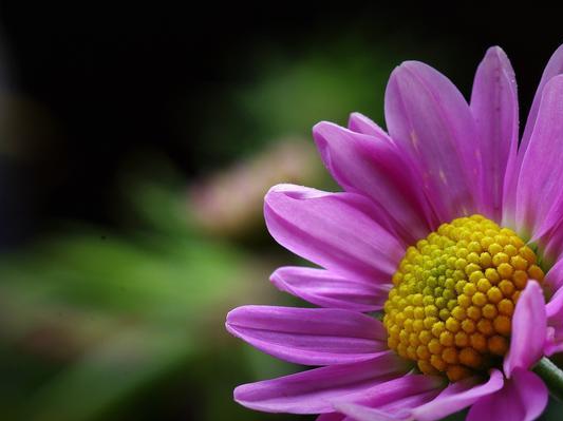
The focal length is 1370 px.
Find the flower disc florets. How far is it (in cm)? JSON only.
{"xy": [460, 298], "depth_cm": 13.6}
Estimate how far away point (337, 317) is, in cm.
14.0
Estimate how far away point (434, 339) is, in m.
0.136
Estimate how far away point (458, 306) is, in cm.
13.6
